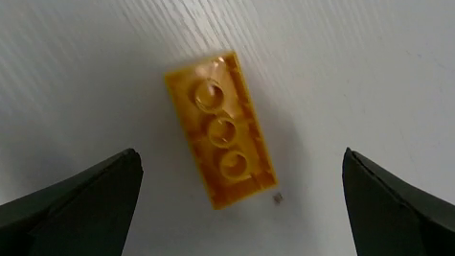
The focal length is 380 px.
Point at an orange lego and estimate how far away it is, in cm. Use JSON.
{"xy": [209, 90], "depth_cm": 15.7}
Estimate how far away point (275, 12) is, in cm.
17.8
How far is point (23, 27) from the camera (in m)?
0.154
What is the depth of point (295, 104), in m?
0.189
